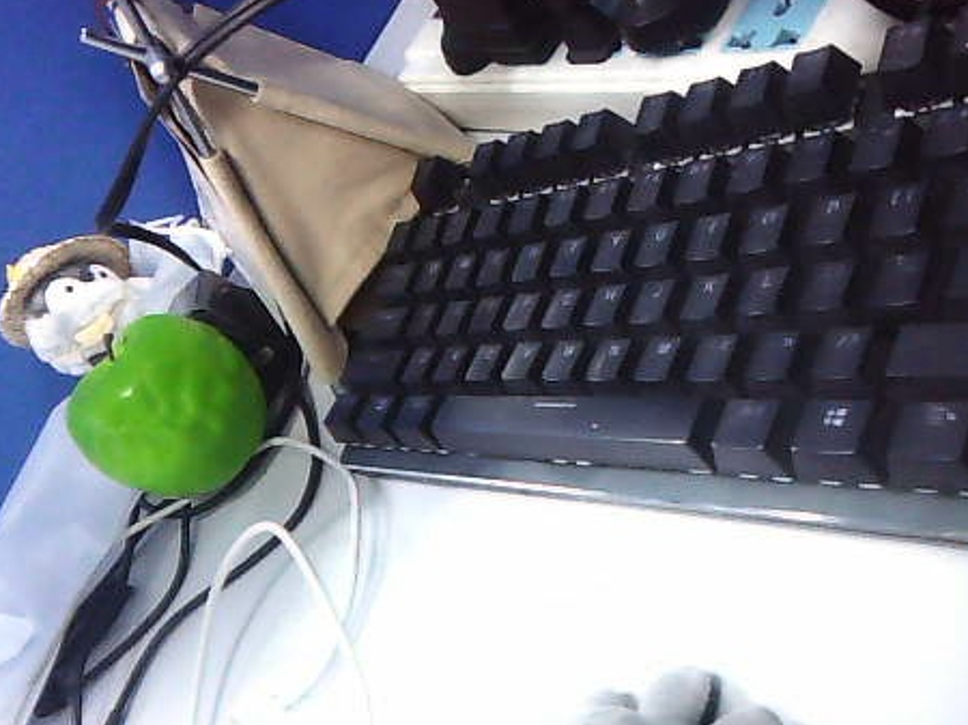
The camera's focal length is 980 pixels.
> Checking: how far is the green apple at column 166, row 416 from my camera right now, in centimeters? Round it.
41 centimeters.
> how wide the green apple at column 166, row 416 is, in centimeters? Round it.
7 centimeters.
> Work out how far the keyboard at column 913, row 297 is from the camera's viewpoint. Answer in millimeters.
224 millimeters.
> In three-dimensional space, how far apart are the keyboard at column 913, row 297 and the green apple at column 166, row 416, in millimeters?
310 millimeters.
